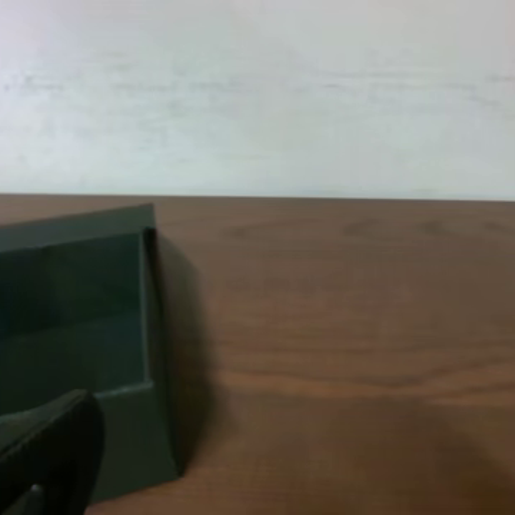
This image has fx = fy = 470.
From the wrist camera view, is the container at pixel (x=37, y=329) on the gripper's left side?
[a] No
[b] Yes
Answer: b
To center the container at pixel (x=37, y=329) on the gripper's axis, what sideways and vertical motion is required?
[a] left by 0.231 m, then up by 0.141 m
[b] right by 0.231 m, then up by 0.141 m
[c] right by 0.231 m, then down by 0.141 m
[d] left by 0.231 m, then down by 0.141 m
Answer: d
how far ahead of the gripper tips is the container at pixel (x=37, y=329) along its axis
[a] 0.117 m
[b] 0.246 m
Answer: b
